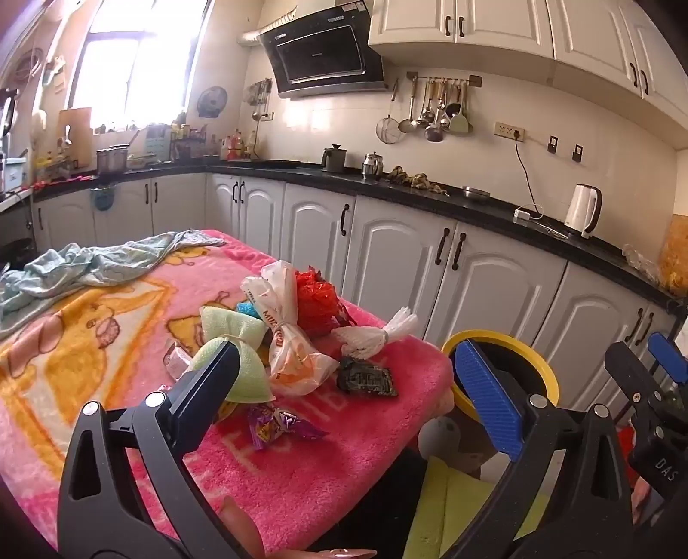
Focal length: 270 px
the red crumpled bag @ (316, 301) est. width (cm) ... 5.6
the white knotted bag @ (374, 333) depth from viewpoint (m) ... 0.348
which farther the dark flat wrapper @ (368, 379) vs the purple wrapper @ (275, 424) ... dark flat wrapper
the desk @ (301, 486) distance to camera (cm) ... 17.5
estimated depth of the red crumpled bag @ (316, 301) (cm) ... 33.5
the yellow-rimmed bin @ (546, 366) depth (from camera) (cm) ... 42.1
